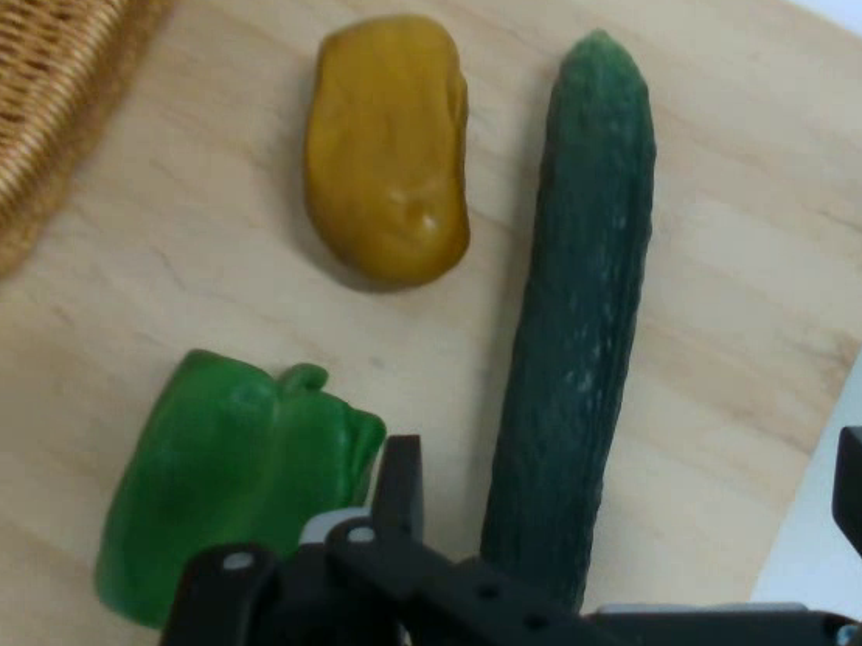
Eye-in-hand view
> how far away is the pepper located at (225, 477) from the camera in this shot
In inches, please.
9.7
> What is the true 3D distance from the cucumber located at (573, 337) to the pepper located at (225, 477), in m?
0.112
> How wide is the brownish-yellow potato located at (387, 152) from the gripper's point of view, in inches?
2.0
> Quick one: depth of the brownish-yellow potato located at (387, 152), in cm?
29.1
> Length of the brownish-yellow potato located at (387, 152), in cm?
8.8
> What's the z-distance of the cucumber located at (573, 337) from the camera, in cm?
29.1
